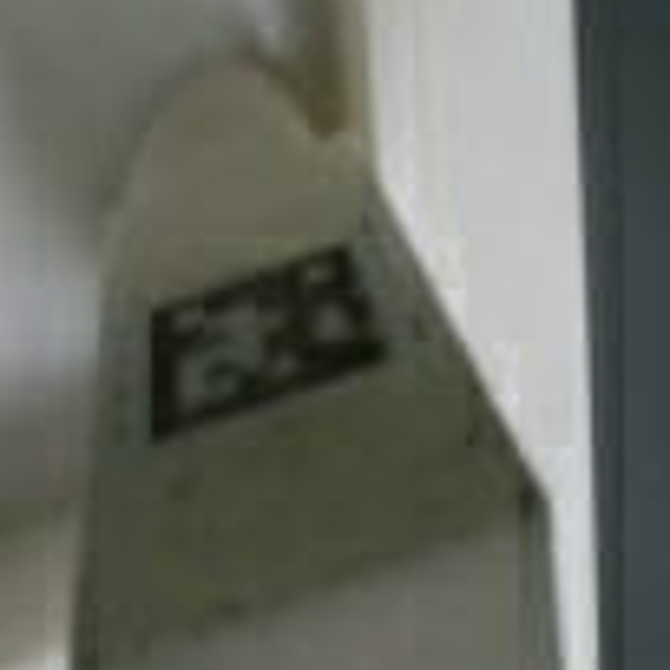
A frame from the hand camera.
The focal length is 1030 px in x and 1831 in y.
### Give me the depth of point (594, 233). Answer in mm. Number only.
175

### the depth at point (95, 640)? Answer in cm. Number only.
6.6

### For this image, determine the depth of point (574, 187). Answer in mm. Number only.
141

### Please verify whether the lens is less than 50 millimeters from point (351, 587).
No

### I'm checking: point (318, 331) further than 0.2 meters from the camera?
No

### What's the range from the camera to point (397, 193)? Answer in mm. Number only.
136

